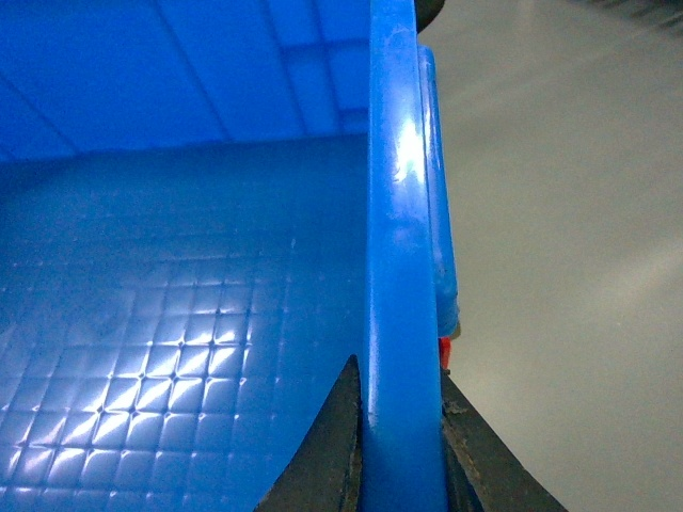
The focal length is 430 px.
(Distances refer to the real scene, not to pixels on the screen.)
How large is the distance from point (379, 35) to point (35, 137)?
330mm

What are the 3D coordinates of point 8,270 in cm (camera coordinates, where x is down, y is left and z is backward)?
(0.4, 25.0, -30.8)

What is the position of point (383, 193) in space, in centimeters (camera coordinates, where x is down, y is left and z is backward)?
(-1.8, -0.8, -10.7)

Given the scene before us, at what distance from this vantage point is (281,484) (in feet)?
0.214

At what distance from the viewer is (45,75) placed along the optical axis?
11.29 inches

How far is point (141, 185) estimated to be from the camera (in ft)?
1.102

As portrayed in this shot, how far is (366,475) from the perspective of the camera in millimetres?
76

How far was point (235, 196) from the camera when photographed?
0.317m

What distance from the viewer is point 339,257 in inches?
11.15

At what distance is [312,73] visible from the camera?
276mm

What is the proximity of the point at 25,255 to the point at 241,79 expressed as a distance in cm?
21.6

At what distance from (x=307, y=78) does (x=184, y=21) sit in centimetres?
7.9

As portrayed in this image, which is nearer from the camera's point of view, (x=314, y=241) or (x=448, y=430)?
(x=448, y=430)

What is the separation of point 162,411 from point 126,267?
11.3 centimetres

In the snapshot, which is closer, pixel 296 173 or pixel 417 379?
pixel 417 379

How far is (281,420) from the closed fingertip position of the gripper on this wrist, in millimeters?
159

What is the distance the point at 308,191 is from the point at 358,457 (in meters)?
0.245

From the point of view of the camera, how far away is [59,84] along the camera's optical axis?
0.294 meters

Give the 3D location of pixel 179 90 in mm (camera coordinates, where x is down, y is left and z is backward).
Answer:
(-121, 118, -292)

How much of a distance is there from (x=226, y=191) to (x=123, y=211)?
84 mm

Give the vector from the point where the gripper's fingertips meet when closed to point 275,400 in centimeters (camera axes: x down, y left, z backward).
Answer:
(5.5, 5.2, -14.3)

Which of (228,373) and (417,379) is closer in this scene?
(417,379)

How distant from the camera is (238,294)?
0.283 meters

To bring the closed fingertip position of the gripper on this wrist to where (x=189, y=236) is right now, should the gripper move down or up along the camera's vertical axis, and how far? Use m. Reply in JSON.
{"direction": "up", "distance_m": 0.043}

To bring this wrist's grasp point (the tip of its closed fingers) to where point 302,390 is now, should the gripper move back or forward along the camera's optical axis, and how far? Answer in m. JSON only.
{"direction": "forward", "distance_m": 0.144}
